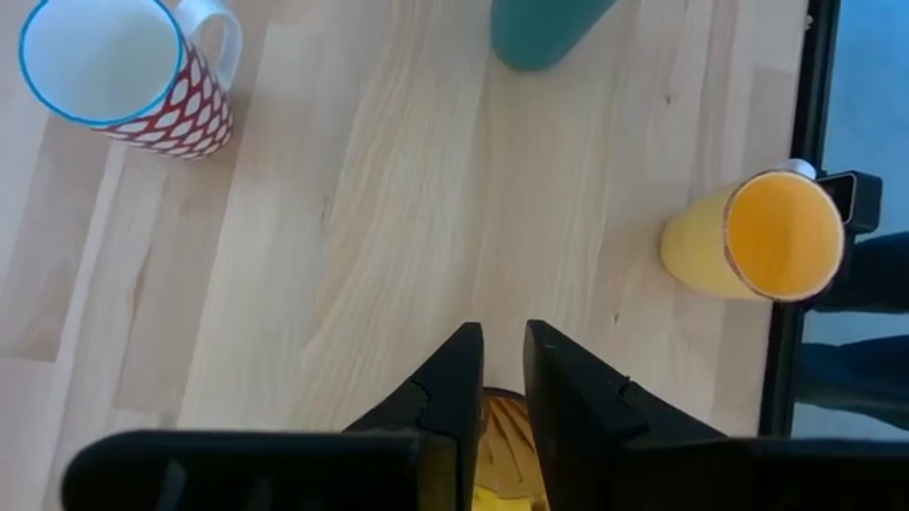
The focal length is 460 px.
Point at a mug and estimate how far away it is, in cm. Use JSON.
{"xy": [753, 246], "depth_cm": 34.4}
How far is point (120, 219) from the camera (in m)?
0.347
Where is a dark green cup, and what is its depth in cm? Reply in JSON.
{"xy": [541, 27], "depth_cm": 32.2}
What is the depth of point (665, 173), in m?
0.401
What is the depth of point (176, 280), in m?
0.349
